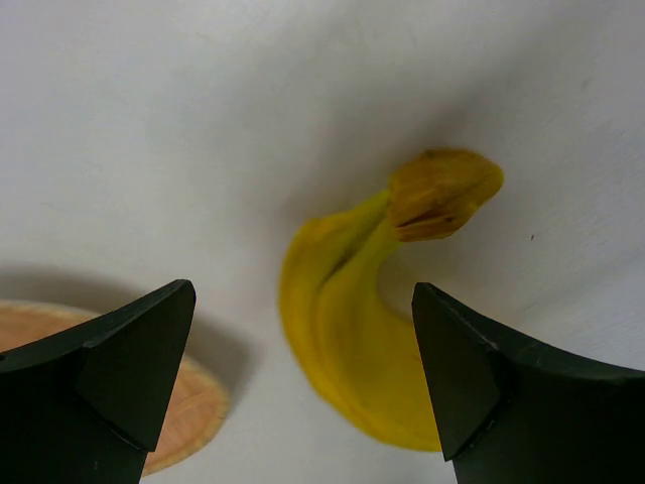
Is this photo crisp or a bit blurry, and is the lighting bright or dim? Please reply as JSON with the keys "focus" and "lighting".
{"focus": "a bit blurry", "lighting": "dim"}
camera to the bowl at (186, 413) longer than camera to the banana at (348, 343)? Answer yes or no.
Yes.
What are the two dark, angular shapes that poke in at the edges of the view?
The gripper's fingers
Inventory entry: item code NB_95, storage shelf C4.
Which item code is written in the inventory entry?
NB_95
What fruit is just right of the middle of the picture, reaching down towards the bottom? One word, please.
Banana
